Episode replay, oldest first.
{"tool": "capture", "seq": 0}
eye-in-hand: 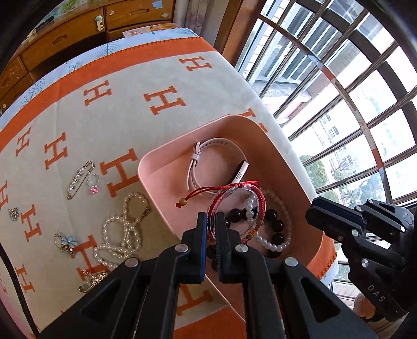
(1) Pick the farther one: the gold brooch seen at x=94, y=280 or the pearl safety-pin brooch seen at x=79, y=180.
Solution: The pearl safety-pin brooch
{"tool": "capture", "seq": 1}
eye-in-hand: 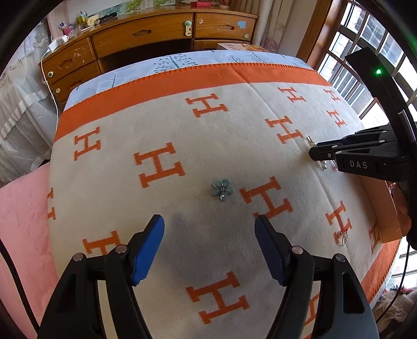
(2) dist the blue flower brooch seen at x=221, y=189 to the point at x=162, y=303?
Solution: 12.7 cm
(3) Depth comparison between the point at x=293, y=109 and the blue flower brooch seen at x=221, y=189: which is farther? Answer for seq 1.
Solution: The point at x=293, y=109
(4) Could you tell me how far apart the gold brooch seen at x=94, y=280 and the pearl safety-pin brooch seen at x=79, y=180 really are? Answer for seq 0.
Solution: 11.7 cm
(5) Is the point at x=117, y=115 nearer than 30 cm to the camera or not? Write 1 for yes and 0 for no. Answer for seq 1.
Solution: 1
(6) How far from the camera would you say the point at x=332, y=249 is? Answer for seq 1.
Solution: 13.6 cm
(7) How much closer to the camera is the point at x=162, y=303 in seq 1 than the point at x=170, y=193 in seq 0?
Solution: 5.4 cm
